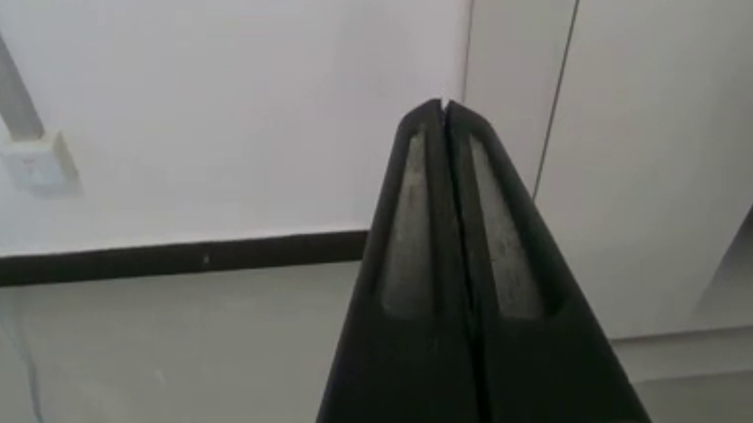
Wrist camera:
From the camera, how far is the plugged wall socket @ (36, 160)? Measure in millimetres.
843mm
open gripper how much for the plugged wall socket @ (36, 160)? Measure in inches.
3.2in
